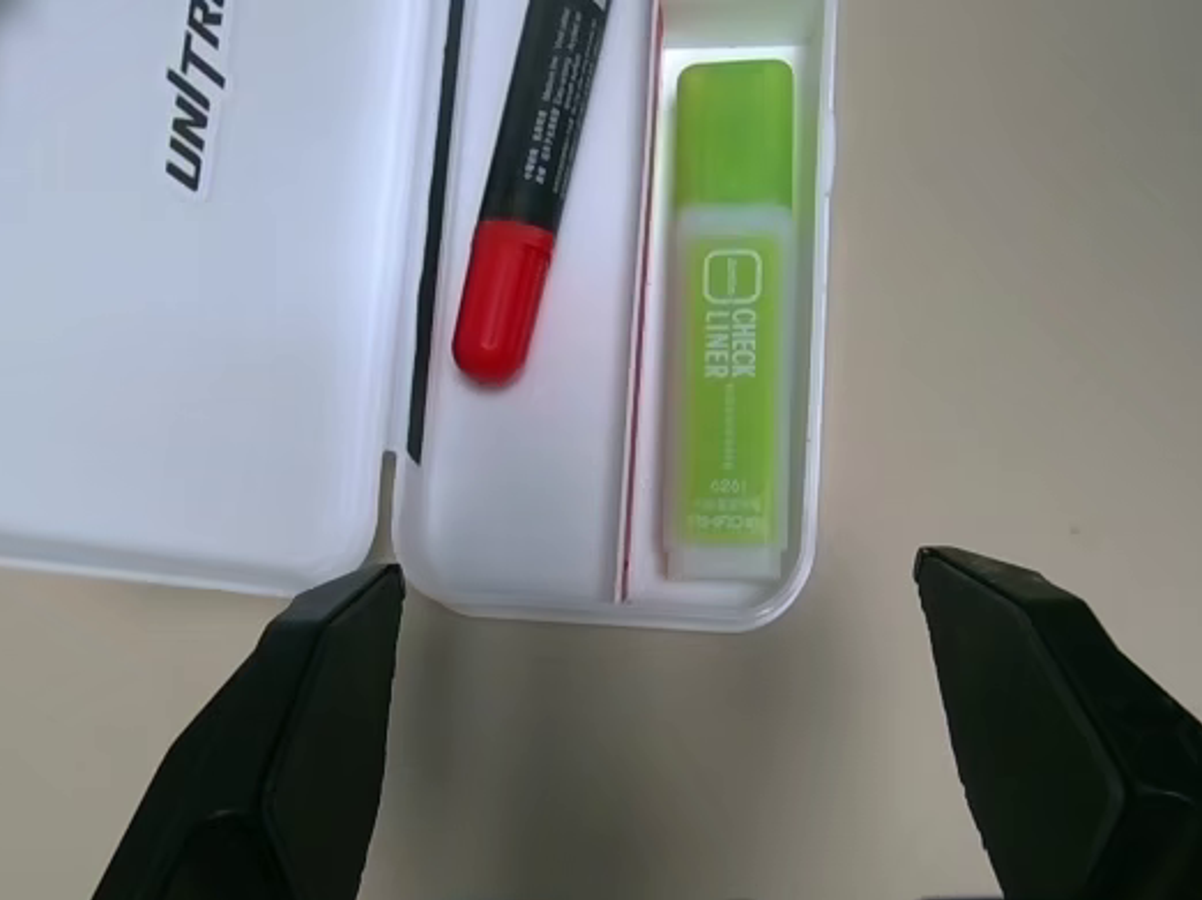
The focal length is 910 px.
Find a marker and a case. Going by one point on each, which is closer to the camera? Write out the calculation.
Marker: at (560, 40), depth ≈ 19.8 cm
Case: at (171, 235), depth ≈ 16.2 cm
Comparison: 16.2 < 19.8
Closer: case
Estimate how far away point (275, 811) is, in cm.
8.0
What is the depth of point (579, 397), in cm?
19.9
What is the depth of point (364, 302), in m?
0.193
